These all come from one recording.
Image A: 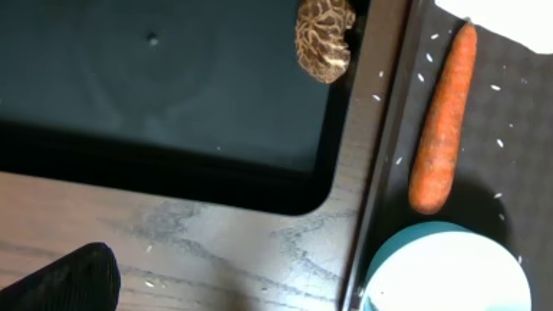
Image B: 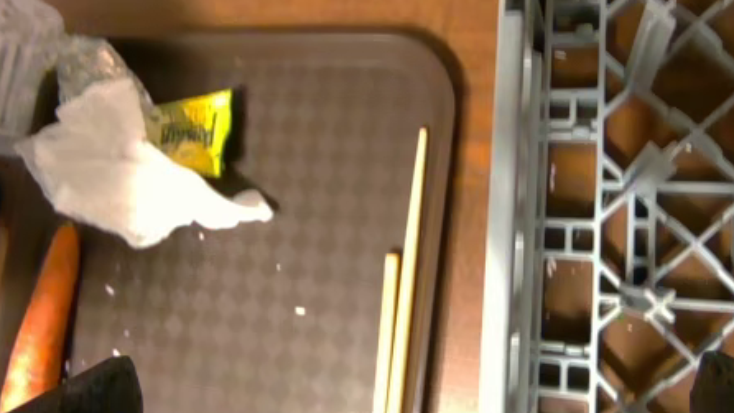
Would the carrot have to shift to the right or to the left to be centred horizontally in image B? Right.
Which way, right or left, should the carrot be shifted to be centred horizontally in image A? Left.
